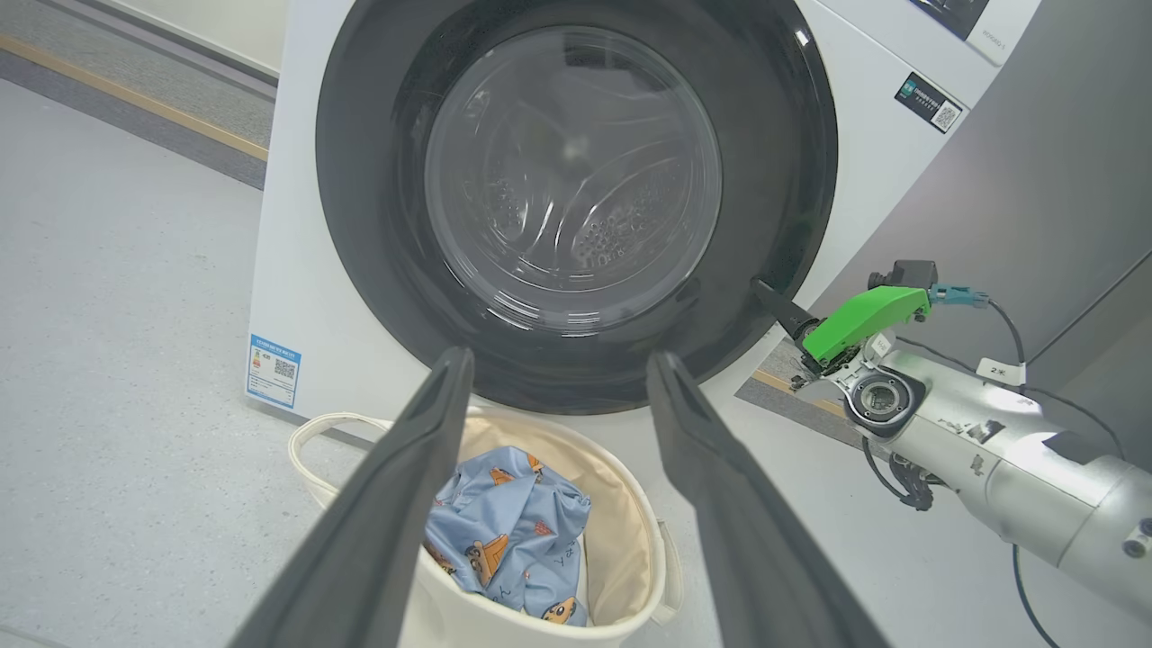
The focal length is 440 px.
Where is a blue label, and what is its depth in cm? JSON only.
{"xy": [273, 369], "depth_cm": 59.3}
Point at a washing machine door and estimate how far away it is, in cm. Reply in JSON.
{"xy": [370, 252], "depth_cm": 45.3}
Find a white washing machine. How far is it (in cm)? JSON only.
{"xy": [288, 270], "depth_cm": 50.8}
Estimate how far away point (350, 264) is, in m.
0.46
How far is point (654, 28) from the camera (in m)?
0.36
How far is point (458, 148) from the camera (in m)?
0.44
